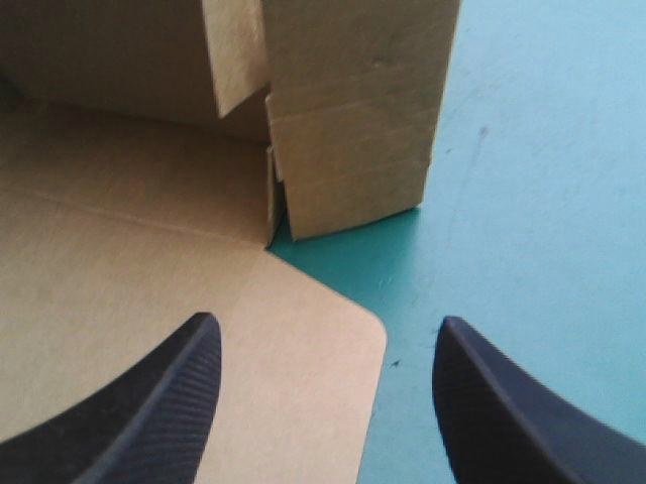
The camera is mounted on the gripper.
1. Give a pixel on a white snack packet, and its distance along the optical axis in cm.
white snack packet not visible
